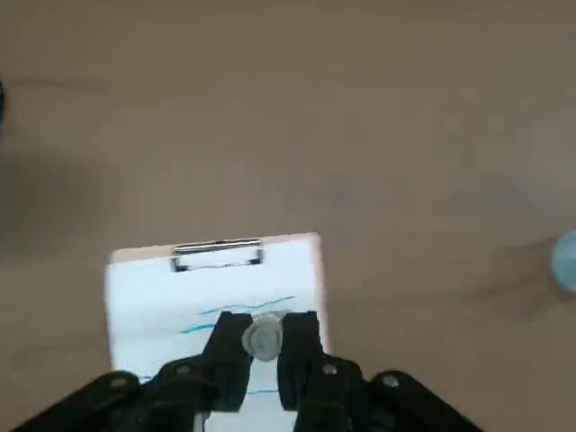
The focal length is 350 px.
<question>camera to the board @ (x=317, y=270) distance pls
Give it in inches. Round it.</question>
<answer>15 inches</answer>
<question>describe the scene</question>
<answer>A black two-jaw gripper is holding a roundish grey-white object over a clipboard with white paper on it. The paper has some blue-green wavy lines, and the clipboard lies on a plain brown surface. A light blue object and a dark object are cut off at the right and left edges.</answer>
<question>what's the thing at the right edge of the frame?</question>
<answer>It's a light blue, rounded object that's partly cut off, so I can't tell exactly what it is.</answer>
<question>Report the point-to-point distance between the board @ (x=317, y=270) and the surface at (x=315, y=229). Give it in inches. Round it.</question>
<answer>2 inches</answer>
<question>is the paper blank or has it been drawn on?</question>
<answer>It's been drawn on, with a few blue-green strokes.</answer>
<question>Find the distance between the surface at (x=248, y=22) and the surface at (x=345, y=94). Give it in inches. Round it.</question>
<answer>6 inches</answer>
